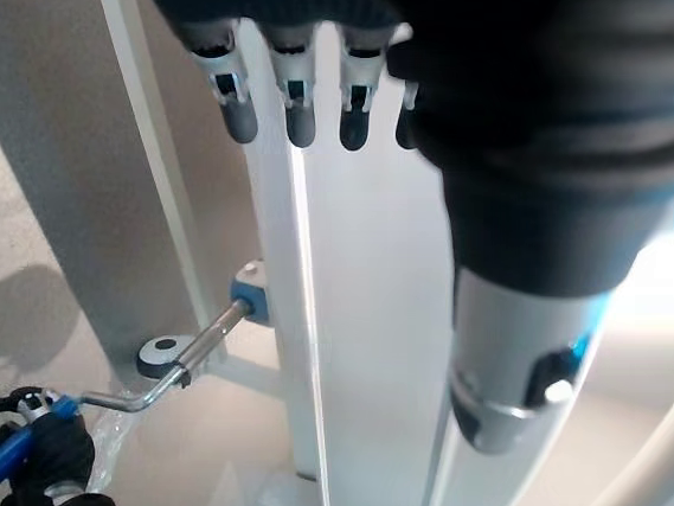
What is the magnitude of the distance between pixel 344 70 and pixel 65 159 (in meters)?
0.58

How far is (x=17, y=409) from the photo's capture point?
361 millimetres

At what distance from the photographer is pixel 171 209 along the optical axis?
0.71 metres

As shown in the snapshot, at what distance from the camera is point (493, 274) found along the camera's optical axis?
2.62 inches

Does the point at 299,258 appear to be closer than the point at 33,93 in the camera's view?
Yes

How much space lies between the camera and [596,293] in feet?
0.21

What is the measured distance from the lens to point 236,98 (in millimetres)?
150

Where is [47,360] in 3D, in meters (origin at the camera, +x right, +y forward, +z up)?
(-0.463, 0.594, -0.173)

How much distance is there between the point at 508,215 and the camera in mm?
59

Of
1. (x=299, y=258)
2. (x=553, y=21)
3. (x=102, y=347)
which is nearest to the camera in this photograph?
(x=553, y=21)

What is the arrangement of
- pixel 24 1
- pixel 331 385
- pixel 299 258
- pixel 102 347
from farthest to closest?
pixel 102 347, pixel 24 1, pixel 331 385, pixel 299 258

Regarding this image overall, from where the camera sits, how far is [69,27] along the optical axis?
0.53m

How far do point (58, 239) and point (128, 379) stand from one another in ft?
1.07

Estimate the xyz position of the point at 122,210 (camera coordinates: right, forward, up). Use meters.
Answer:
(-0.372, 0.656, 0.074)

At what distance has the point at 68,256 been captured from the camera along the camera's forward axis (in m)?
0.59

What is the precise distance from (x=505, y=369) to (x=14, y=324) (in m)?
0.69

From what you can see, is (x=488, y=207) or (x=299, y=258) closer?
(x=488, y=207)

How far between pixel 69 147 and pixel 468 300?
66.5 cm

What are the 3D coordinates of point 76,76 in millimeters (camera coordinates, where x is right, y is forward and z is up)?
(-374, 550, 253)

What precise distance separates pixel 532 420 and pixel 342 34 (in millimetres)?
126

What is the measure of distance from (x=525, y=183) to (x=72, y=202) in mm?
685

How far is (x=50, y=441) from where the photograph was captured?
342mm

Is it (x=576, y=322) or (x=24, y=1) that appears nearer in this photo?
(x=576, y=322)
